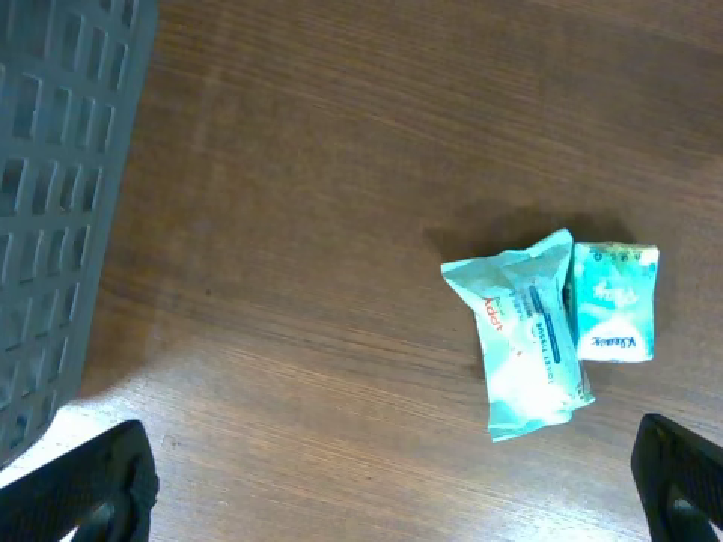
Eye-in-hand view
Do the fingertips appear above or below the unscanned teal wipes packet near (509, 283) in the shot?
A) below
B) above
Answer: A
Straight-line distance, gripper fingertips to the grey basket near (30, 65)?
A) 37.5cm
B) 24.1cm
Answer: B
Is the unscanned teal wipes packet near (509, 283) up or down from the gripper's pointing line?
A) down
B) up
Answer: A
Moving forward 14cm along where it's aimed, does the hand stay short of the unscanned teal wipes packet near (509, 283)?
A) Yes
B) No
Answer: A
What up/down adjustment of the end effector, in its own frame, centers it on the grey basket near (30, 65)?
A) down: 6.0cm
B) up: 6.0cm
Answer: B
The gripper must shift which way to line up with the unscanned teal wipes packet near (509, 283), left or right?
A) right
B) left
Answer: A
